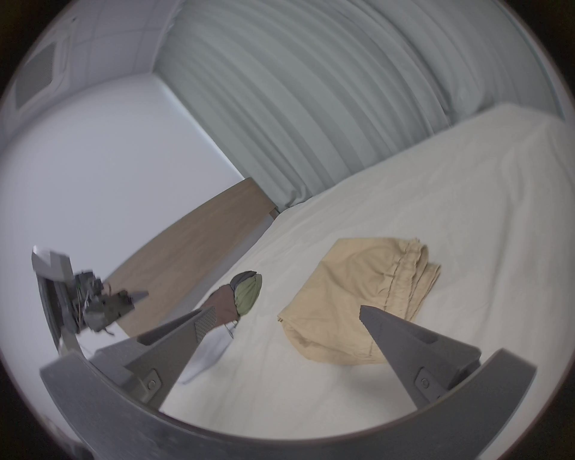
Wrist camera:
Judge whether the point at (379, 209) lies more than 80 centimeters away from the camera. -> Nope.
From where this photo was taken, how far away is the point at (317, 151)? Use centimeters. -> Approx. 103.4 centimeters.
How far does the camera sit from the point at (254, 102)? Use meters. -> Approx. 0.982 meters.
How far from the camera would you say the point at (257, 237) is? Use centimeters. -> Approx. 128.6 centimeters.
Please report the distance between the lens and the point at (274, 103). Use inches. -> Approx. 36.1 inches.
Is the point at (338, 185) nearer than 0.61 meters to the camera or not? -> Nope.
